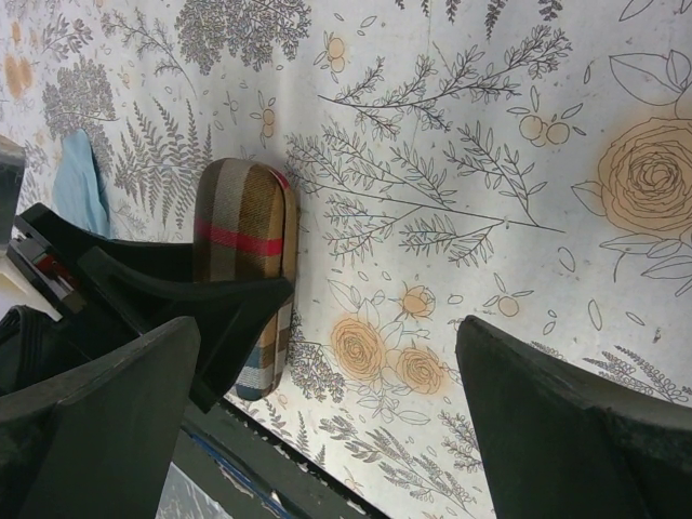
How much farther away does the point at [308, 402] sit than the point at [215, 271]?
43 millimeters

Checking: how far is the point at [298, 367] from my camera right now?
315 millimeters

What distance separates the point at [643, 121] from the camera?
164 millimeters

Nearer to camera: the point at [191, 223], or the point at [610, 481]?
the point at [610, 481]

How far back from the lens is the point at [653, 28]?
156 millimeters

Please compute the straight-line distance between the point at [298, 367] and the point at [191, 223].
137 millimeters

